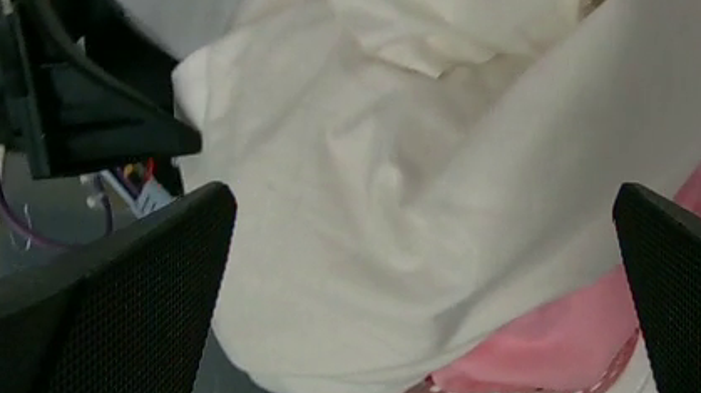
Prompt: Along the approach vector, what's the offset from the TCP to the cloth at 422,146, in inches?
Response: 3.1 inches.

